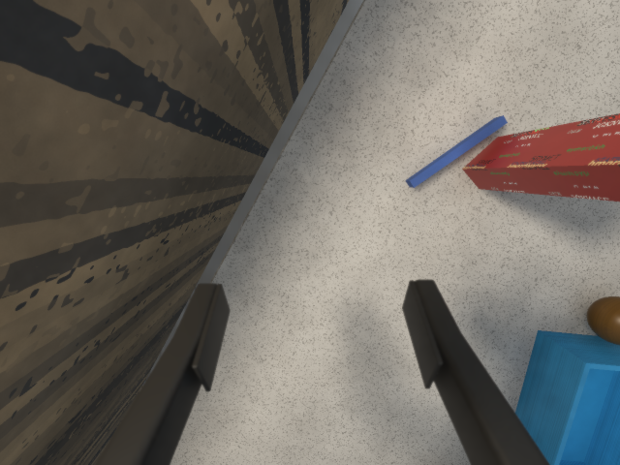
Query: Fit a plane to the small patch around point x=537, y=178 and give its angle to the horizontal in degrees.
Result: 90
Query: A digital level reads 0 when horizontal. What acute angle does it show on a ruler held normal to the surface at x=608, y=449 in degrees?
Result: 0
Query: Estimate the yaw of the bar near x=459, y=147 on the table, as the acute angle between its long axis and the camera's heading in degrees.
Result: 57
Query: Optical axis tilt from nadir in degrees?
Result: 11
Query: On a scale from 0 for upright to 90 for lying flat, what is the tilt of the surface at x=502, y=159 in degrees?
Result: 0
